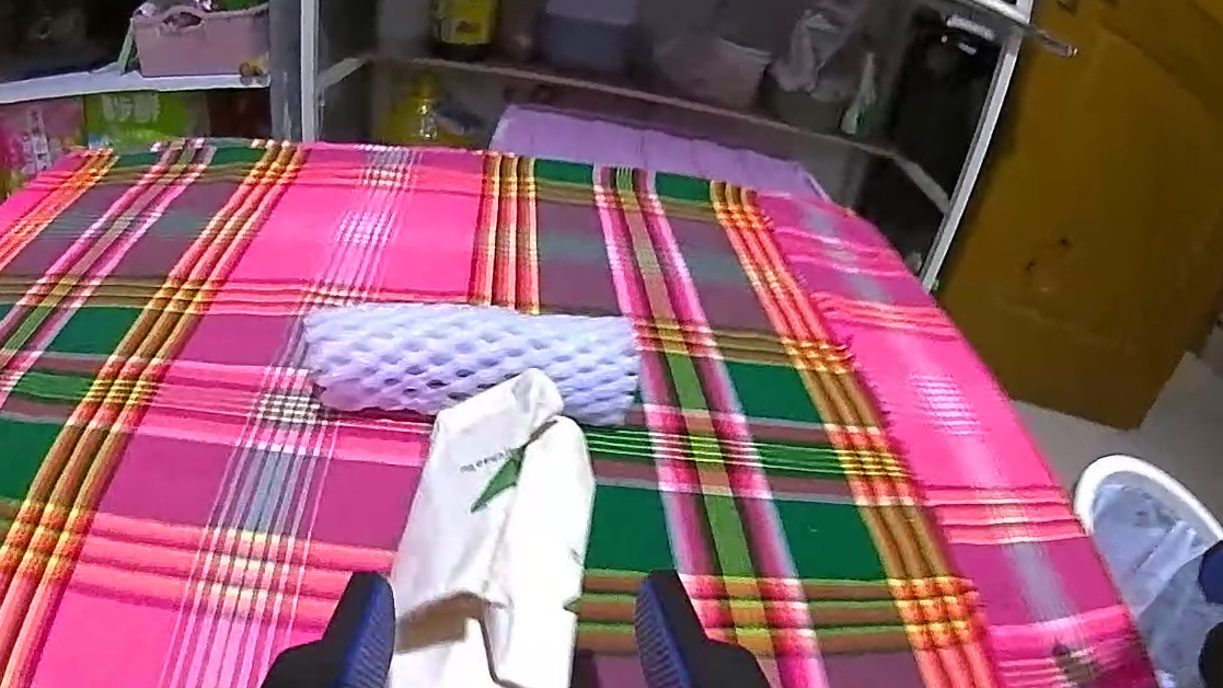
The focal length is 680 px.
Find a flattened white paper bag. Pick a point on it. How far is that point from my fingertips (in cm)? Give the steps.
Where the fingertips would meet: pixel (520, 587), depth ≈ 13.1 cm
Flattened white paper bag: pixel (496, 555), depth ≈ 16.4 cm
Forward = object depth - fingertip depth = 16.4 - 13.1 = 3.3 cm
Right of the fingertips ≈ -0.6 cm
Down from the fingertips ≈ 0.1 cm
Total distance = √(forward² + right² + down²) = √(3.3² + (-0.6)² + 0.1²) = 3.4 cm
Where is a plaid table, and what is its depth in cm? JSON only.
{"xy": [91, 413], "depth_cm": 21.0}
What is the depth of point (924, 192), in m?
0.98
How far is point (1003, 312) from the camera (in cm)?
106.6
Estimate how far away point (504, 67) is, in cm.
106.7
